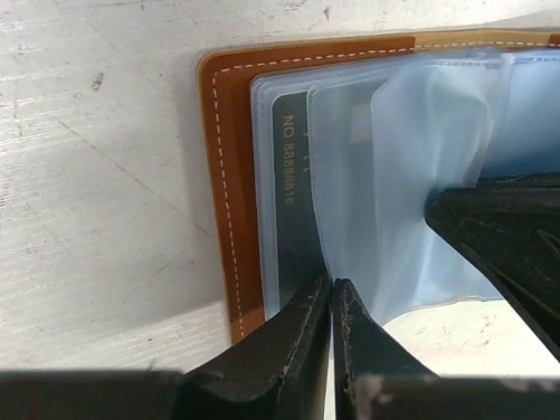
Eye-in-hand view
Question: Distance of the surface at x=32, y=18 relative to the surface at x=558, y=274? Answer in a sentence.
Answer: The straight-line distance between the surface at x=558, y=274 and the surface at x=32, y=18 is 13.9 cm.

Question: How much farther than the surface at x=382, y=332 is the surface at x=51, y=303 from the camera? Answer in a sentence.
Answer: Measured from the camera, the surface at x=51, y=303 sits behind the surface at x=382, y=332 by 4.1 cm.

Question: Is it more than 30 cm from the camera to the surface at x=260, y=288?
Answer: No

Question: From where the camera stands, is the surface at x=32, y=18 or the surface at x=386, y=126 closer? Answer in a sentence.
Answer: Of the surface at x=32, y=18 and the surface at x=386, y=126, the camera is closer to the surface at x=32, y=18.

